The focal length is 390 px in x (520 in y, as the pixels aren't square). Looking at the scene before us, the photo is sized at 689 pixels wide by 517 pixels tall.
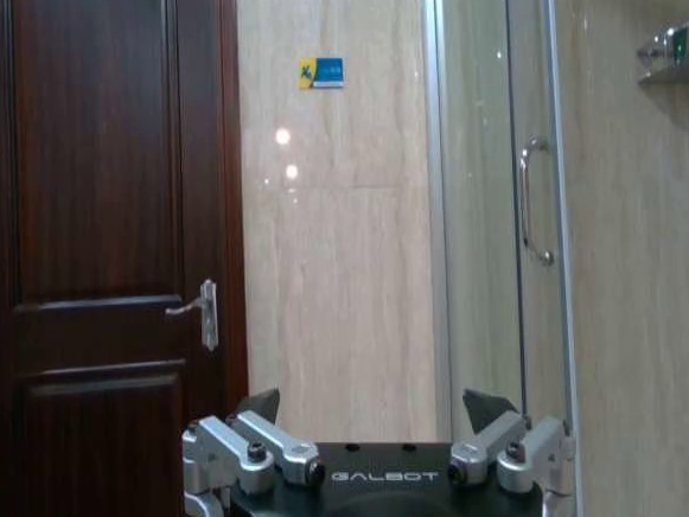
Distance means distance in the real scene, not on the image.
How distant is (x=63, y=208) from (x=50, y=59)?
0.317 meters

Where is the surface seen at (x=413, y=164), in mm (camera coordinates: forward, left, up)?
(1095, -196, 201)

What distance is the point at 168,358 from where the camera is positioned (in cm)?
109.1

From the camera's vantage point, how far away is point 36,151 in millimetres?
1089

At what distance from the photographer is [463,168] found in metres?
1.079

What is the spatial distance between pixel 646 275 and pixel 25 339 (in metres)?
1.802

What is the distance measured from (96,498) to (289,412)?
1.887 ft

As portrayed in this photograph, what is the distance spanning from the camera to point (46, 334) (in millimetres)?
1064

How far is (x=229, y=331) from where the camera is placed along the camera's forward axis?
99.9cm

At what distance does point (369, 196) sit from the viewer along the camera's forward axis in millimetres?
1077

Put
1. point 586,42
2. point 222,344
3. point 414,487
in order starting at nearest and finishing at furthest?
point 414,487 → point 222,344 → point 586,42

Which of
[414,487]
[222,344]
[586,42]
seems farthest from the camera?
[586,42]

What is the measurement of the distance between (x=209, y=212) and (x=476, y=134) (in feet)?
2.573

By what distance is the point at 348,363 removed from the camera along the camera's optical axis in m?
1.044

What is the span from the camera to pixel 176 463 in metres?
1.061

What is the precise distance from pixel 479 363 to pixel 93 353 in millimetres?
1080

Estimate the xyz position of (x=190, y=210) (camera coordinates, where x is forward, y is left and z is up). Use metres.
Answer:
(1.119, 0.444, 0.104)

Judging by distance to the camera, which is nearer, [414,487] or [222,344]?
[414,487]

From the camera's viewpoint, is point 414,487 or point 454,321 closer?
point 414,487

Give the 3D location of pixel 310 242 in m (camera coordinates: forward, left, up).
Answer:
(1.053, 0.093, 0.033)

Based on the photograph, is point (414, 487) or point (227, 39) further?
point (227, 39)

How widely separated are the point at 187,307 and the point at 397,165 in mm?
670

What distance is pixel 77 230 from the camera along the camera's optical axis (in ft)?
3.569
